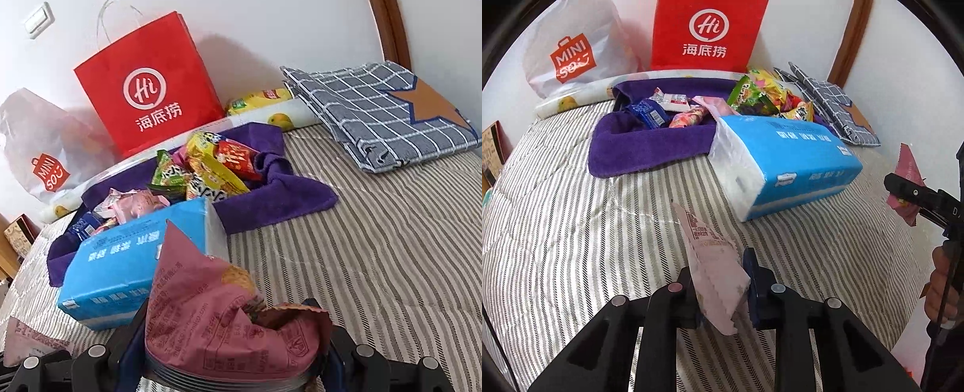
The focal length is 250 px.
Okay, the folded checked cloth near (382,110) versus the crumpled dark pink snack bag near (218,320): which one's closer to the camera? crumpled dark pink snack bag
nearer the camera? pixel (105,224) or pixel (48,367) pixel (48,367)
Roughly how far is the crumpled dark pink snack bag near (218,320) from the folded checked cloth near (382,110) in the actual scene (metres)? 0.385
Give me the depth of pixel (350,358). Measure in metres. 0.065
